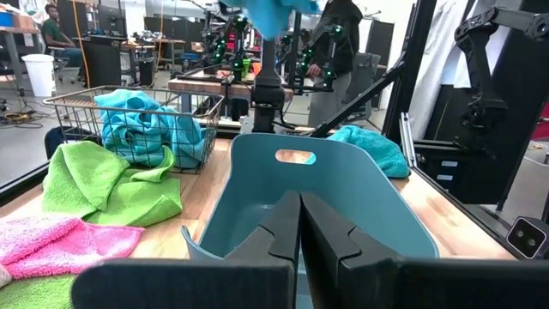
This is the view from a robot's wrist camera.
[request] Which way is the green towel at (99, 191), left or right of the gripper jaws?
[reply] Left.
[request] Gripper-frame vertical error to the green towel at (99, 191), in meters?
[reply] Down by 0.134 meters.
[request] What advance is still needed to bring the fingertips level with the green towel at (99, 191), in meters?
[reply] About 0.270 meters.
